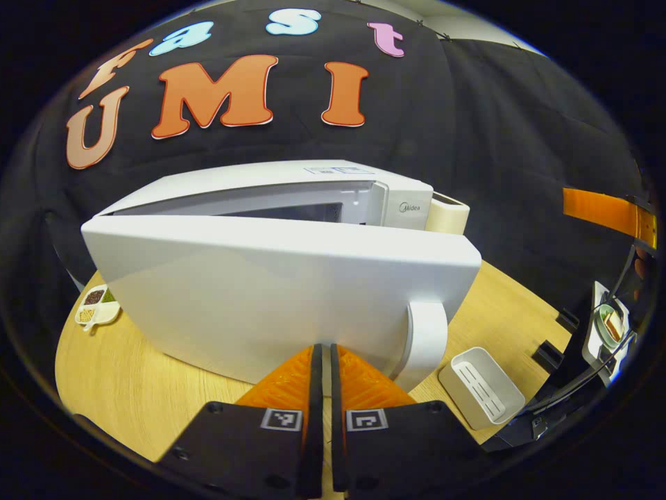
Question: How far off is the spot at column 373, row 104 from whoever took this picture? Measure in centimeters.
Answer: 59.4 cm

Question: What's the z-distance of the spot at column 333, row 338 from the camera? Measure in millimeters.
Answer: 145 mm

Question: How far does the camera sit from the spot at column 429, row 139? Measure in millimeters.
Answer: 702 mm

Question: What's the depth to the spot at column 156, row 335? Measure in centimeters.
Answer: 18.8 cm

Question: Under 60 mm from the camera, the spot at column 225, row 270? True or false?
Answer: False

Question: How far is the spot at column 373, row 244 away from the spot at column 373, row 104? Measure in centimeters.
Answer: 74.8 cm

